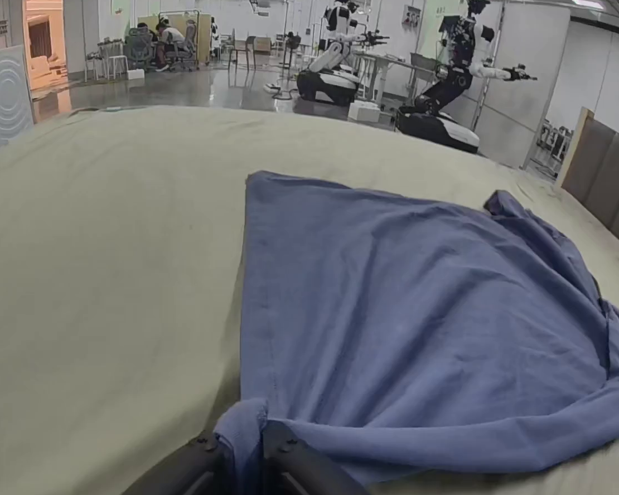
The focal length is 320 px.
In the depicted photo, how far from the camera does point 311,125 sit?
0.823 metres

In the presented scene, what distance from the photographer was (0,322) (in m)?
0.174

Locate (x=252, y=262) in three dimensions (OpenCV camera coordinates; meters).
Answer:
(-0.052, 0.014, 0.285)

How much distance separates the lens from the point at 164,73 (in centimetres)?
529.5

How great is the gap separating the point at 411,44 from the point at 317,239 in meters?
6.415

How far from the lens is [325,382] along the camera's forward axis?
0.634 ft

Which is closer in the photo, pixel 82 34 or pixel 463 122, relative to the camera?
pixel 463 122

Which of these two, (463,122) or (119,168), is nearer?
(119,168)

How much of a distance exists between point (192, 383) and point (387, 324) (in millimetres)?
158

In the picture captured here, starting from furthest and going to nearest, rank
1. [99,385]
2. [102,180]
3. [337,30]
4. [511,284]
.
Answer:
[337,30] > [102,180] > [511,284] > [99,385]

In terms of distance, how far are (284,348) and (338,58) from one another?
4.228 metres

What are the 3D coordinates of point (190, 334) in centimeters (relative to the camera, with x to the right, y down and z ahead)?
(-8.7, 6.4, 21.6)

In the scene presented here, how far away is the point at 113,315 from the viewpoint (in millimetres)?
214

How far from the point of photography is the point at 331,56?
11.764 feet

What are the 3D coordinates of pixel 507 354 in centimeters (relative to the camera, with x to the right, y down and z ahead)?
(17.2, 8.2, 22.9)

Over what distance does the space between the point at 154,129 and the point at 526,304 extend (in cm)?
75.7

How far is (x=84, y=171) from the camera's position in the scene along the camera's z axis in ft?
1.387

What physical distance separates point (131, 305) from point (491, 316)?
0.316 metres

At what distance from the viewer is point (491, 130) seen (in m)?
2.960

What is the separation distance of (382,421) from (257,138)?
0.606 meters

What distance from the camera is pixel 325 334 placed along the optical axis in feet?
0.756

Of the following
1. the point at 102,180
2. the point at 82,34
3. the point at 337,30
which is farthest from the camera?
the point at 82,34

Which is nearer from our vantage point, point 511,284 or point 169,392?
point 169,392
